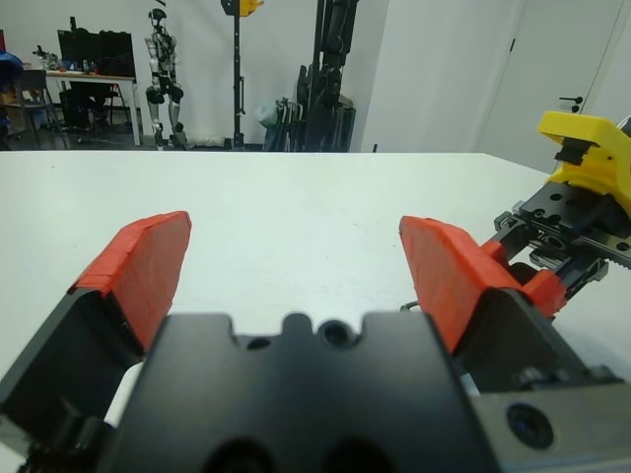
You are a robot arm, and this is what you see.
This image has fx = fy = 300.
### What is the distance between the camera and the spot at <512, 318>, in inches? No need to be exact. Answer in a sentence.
In this image, the depth of the spot at <512, 318> is roughly 3 inches.

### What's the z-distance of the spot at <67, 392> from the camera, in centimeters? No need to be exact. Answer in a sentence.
In camera coordinates, the spot at <67, 392> has a depth of 6 centimeters.

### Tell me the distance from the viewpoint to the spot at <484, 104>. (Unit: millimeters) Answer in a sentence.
Along the camera's viewing axis, the spot at <484, 104> is 2681 millimeters out.

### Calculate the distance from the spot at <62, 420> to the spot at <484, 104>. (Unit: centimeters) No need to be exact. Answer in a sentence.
Measured point to point, the spot at <62, 420> and the spot at <484, 104> are 343 centimeters apart.

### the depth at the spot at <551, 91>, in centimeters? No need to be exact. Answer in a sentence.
In this image, the depth of the spot at <551, 91> is roughly 222 centimeters.

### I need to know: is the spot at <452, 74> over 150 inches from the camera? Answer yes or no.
no

